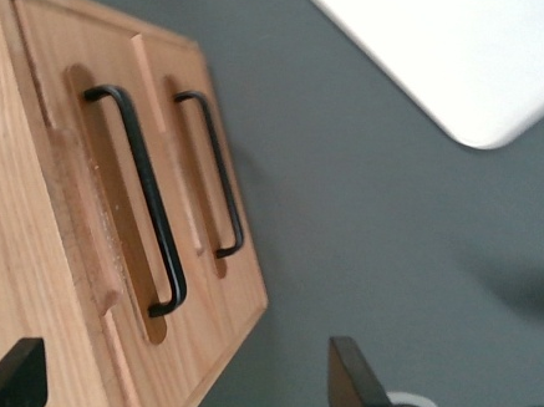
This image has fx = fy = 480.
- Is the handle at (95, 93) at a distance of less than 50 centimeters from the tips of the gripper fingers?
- yes
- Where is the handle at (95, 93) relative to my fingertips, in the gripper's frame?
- 7.3 centimeters to the left, 9.0 centimeters up and 19.2 centimeters forward
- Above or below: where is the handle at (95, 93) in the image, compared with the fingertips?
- above
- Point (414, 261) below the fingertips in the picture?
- no
